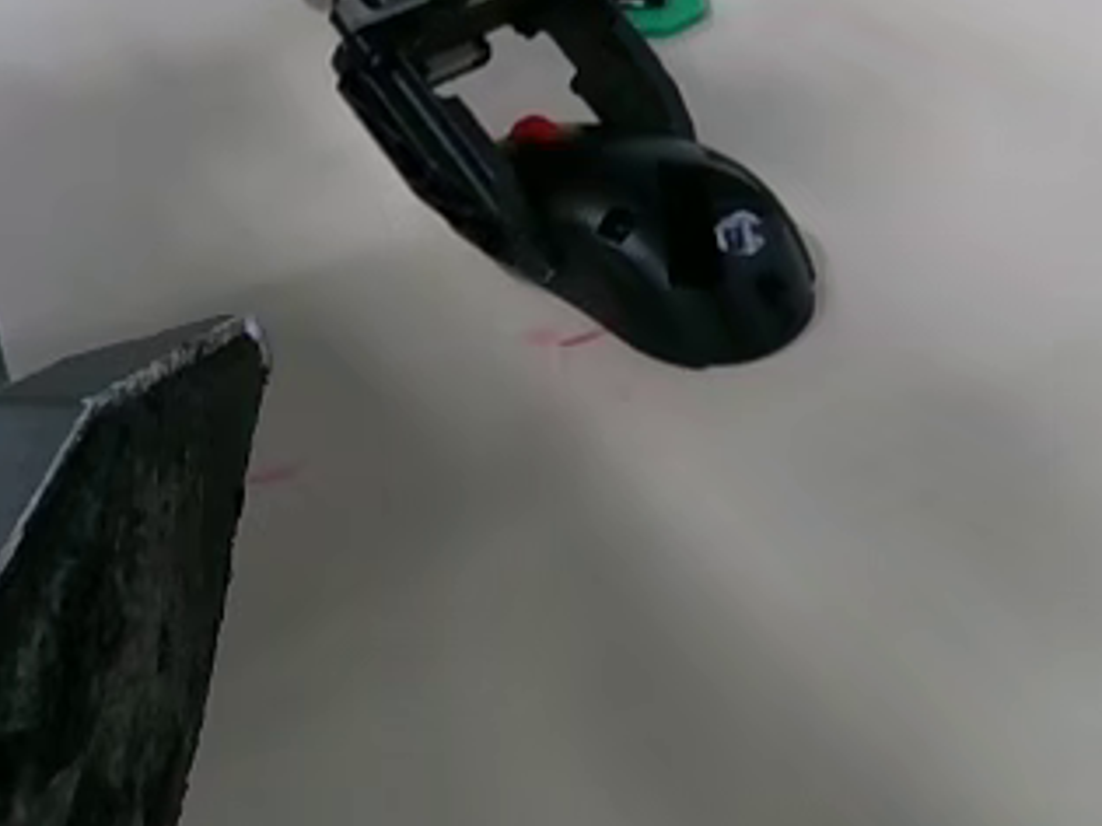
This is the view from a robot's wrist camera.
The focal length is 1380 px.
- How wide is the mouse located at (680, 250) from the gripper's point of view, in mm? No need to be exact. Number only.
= 69
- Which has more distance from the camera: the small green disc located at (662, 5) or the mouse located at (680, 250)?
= small green disc
